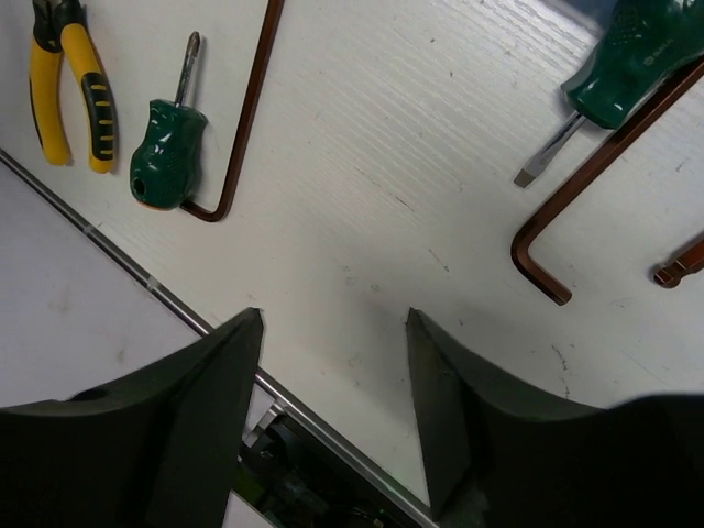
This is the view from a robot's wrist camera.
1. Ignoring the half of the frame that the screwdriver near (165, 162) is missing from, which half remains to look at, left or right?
left
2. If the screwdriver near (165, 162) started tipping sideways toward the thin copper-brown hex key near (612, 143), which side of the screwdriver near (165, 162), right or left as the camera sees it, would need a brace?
right
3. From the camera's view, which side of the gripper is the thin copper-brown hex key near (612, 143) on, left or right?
right
